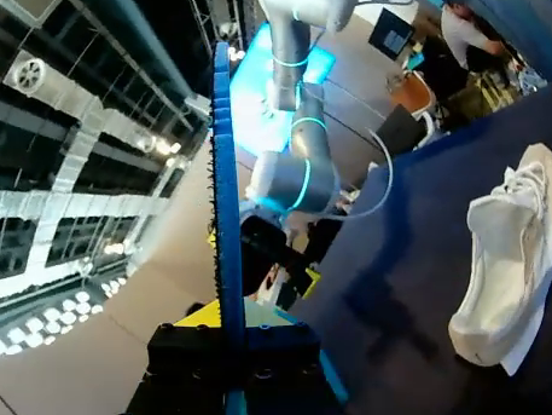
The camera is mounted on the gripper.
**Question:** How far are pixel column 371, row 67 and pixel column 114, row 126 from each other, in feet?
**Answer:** 18.2 feet

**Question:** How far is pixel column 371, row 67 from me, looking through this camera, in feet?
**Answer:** 7.3 feet

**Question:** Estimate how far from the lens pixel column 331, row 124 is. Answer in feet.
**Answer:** 7.3 feet

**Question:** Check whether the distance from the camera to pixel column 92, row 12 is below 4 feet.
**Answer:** no

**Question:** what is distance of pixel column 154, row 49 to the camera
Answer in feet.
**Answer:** 16.0 feet

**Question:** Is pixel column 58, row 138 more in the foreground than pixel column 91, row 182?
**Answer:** yes

